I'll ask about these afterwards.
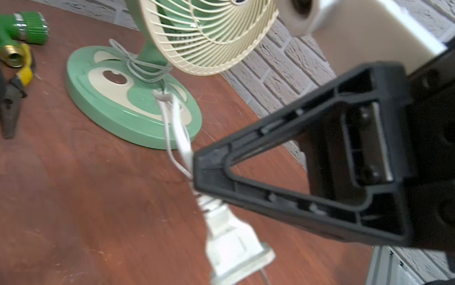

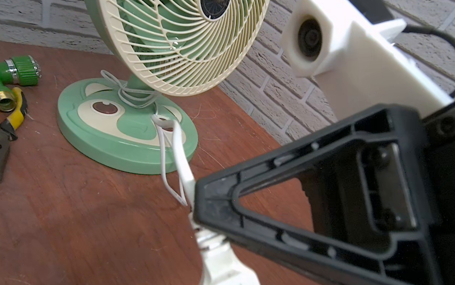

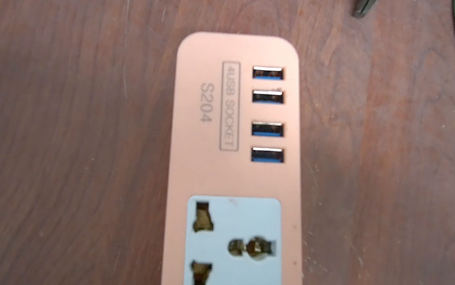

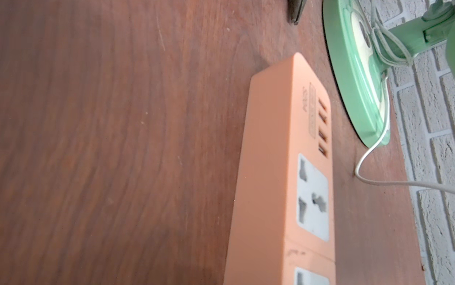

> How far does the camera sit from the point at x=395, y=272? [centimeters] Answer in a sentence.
From the viewpoint of this photo, the point at x=395, y=272 is 31.1cm away.
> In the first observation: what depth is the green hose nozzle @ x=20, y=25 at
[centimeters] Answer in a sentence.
In camera coordinates, the green hose nozzle @ x=20, y=25 has a depth of 33.4cm.
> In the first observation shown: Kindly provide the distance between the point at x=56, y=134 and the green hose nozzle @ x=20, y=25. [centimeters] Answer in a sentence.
A string stretched from the point at x=56, y=134 to the green hose nozzle @ x=20, y=25 would measure 16.8cm.
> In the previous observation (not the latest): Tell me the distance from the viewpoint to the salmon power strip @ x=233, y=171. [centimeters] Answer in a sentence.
The scene depth at the salmon power strip @ x=233, y=171 is 7.9cm.
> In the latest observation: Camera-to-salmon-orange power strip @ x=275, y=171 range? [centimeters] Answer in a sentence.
The range from the camera to the salmon-orange power strip @ x=275, y=171 is 11.1cm.
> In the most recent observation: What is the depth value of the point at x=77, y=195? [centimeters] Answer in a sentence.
The distance from the camera to the point at x=77, y=195 is 7.1cm.
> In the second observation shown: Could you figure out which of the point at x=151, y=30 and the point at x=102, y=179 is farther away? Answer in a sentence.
When the point at x=151, y=30 and the point at x=102, y=179 are compared by camera distance, the farther is the point at x=102, y=179.
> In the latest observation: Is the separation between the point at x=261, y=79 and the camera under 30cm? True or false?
true
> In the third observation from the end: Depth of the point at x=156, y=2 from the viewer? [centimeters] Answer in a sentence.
The point at x=156, y=2 is at a depth of 24.1cm.
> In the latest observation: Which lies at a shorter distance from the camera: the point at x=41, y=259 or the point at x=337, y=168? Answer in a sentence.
Of the two, the point at x=41, y=259 and the point at x=337, y=168, the one nearest the camera is the point at x=41, y=259.
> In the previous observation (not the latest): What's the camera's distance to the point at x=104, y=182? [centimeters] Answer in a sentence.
The range from the camera to the point at x=104, y=182 is 10.1cm.
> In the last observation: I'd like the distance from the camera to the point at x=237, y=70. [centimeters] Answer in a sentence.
The point at x=237, y=70 is at a depth of 14.5cm.
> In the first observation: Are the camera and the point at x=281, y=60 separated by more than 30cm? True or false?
true
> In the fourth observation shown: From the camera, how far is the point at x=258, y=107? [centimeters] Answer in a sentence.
In camera coordinates, the point at x=258, y=107 has a depth of 13.9cm.
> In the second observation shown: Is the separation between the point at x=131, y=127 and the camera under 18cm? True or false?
false
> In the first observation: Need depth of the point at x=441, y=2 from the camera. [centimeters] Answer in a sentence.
Relative to the camera, the point at x=441, y=2 sits at a depth of 48.1cm.
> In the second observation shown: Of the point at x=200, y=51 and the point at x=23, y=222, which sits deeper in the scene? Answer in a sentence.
Comparing how far the point at x=200, y=51 and the point at x=23, y=222 are from the camera, the farther is the point at x=200, y=51.
